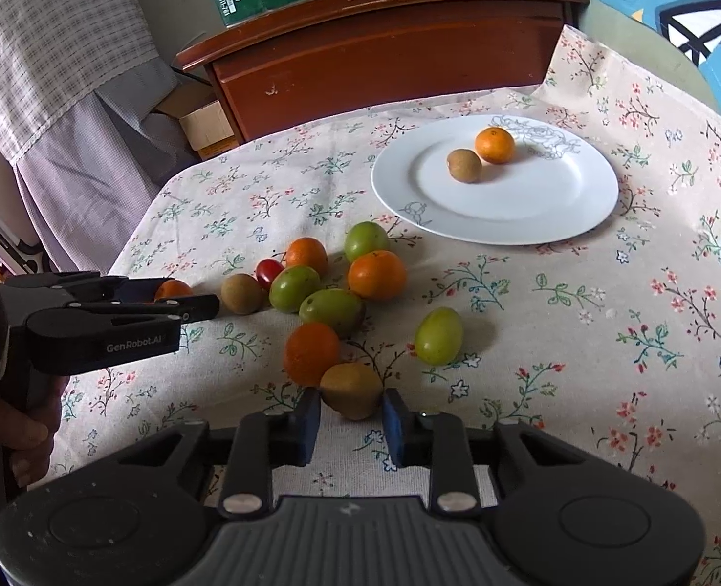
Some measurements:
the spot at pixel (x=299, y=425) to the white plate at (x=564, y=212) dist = 22.5 cm
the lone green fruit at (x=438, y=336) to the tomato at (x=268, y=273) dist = 12.6 cm
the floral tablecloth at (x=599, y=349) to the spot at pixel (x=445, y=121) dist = 27.7 cm
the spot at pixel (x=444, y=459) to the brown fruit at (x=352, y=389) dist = 7.2 cm
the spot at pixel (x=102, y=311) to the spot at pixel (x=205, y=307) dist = 7.5 cm
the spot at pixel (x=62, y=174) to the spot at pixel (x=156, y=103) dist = 21.4 cm
